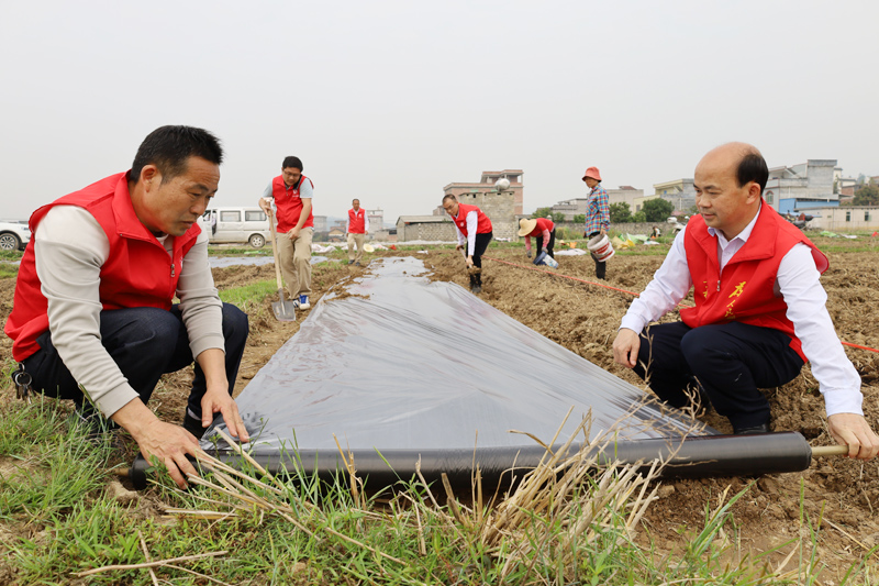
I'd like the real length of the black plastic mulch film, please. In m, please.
2.07

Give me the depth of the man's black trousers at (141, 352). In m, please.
1.61

